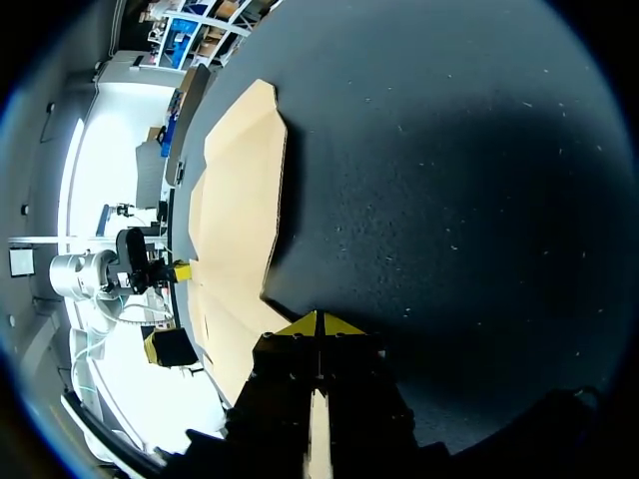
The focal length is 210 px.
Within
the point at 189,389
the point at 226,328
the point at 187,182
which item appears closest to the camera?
the point at 226,328

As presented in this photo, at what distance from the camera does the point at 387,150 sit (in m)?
0.074

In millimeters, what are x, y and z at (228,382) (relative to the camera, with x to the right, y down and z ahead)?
(-131, 200, 224)

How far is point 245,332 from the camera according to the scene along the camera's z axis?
0.545 ft

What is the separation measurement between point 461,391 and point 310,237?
0.098m

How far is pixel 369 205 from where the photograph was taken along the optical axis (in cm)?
8.0

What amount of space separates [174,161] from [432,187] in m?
1.915

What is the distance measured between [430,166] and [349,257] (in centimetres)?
4.9

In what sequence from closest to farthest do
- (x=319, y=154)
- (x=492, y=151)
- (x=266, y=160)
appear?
1. (x=492, y=151)
2. (x=319, y=154)
3. (x=266, y=160)

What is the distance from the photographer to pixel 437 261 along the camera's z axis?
6.1 centimetres

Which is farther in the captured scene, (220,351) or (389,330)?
(220,351)

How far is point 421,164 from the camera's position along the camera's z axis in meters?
0.065

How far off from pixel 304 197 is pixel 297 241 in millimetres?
24

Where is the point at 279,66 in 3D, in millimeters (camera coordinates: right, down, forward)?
(-38, -155, 138)

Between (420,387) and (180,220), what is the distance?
59.5 centimetres

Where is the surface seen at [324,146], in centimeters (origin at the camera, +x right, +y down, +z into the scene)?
(0.2, -4.7, 9.8)

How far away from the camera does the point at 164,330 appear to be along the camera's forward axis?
5.851ft

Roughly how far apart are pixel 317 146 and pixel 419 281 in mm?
81

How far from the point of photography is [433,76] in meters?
0.056

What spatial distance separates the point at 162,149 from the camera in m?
1.568

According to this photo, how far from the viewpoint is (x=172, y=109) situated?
2.044 meters

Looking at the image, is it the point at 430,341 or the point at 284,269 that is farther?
the point at 284,269

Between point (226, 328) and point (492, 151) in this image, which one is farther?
point (226, 328)
